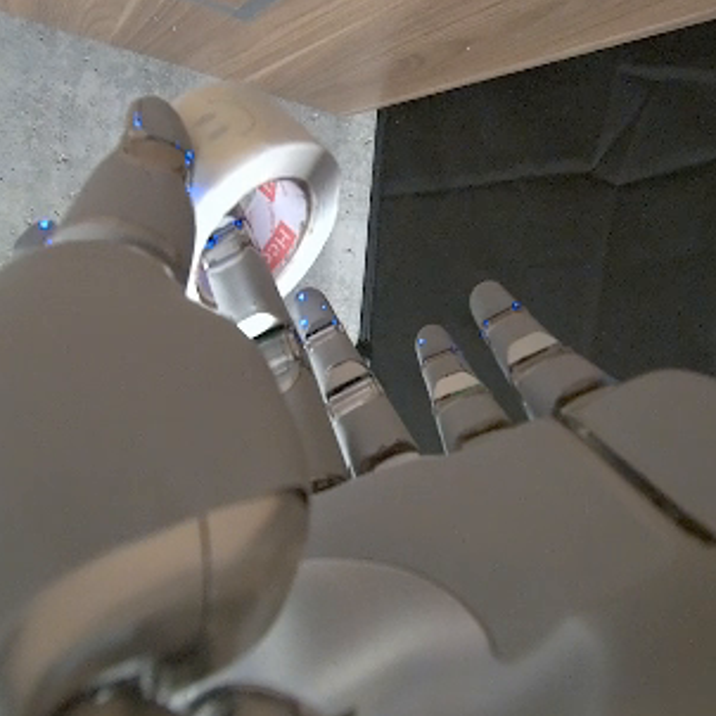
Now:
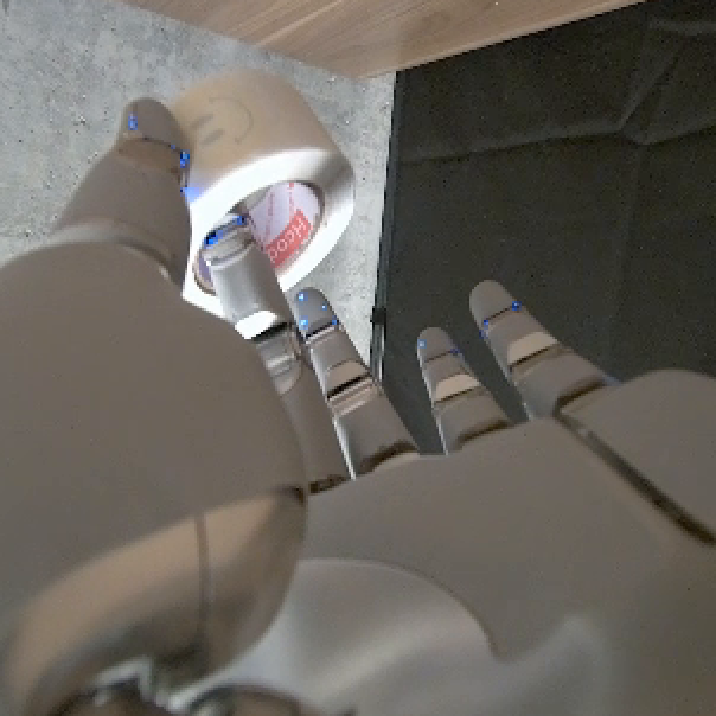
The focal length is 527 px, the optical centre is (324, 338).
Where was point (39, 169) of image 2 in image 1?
[19, 207]
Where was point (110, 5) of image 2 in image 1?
[93, 47]
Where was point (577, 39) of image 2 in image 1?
[549, 80]
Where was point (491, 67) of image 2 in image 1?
[469, 106]
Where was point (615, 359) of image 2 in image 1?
hidden
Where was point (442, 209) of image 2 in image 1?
[423, 244]
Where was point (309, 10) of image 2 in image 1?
[288, 52]
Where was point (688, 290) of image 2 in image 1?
[662, 330]
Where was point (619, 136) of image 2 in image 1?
[592, 176]
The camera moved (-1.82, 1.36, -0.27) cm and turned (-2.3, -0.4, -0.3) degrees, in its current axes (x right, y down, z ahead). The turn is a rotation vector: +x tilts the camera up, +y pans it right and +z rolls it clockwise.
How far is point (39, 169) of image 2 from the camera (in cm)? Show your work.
Same point in image 1: (19, 207)
Lens distortion: small, but non-square pixels can throw off triangulation
Depth by eye ≈ 63.2 cm
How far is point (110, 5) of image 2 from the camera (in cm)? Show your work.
Same point in image 1: (93, 47)
Lens distortion: small, but non-square pixels can throw off triangulation
Depth by eye ≈ 63.7 cm
